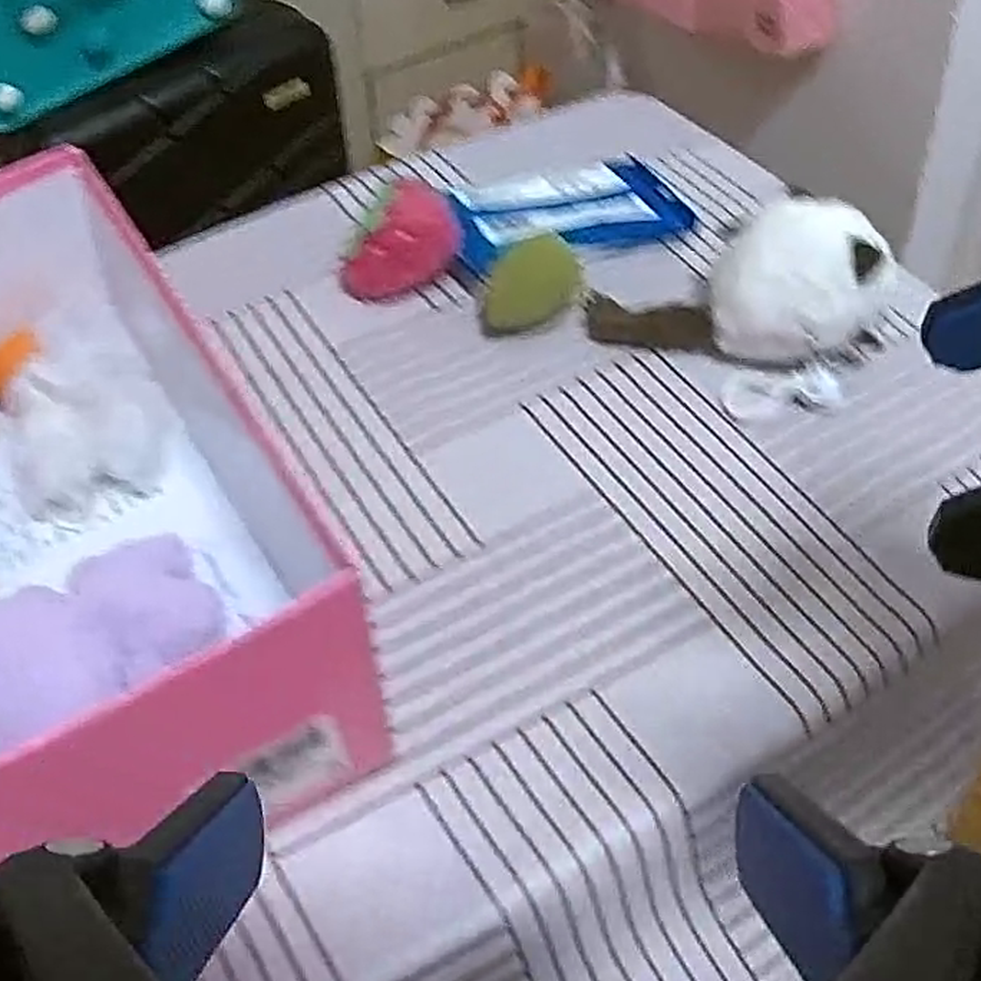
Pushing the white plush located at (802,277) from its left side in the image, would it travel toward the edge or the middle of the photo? The edge.
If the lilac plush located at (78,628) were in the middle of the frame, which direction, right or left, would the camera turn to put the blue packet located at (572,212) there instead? Right.
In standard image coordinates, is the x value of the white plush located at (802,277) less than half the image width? No.
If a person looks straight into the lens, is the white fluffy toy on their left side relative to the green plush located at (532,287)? No.
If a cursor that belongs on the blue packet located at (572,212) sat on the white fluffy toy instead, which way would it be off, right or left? Left.
